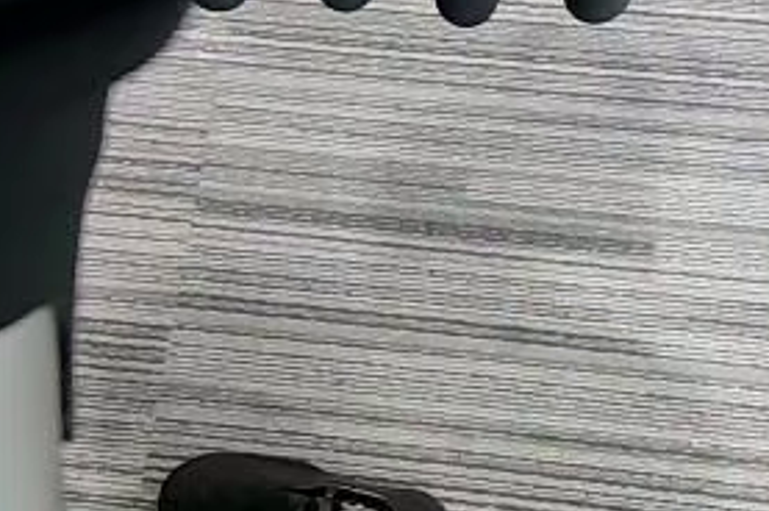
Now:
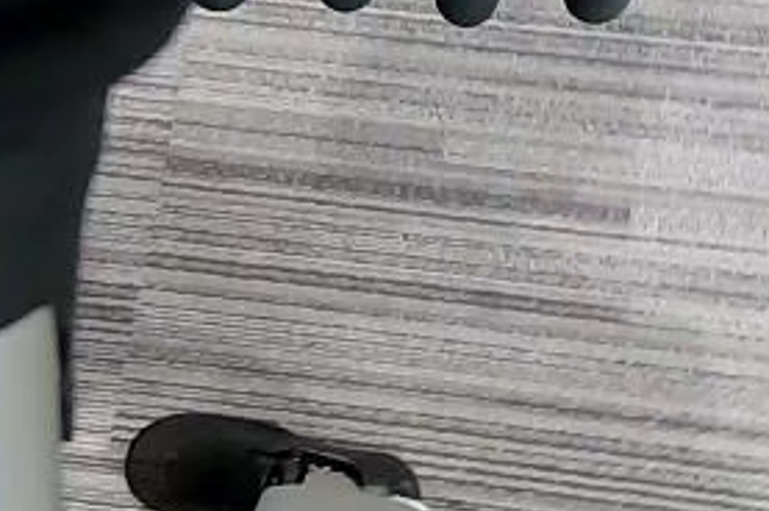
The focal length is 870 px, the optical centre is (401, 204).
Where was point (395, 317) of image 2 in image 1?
[423, 354]
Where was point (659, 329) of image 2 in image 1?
[686, 361]
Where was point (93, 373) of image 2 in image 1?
[125, 413]
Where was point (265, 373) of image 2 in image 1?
[295, 411]
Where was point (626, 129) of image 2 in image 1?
[646, 164]
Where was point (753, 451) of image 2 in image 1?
out of view
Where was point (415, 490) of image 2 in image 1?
out of view
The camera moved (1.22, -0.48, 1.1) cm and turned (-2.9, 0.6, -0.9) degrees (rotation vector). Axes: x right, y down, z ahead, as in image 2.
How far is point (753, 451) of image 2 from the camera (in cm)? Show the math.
Same point in image 1: out of view, so can't triangulate
Depth by eye ≈ 55.0 cm
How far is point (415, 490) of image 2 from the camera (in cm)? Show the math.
Same point in image 1: out of view, so can't triangulate
Depth by eye ≈ 54.8 cm
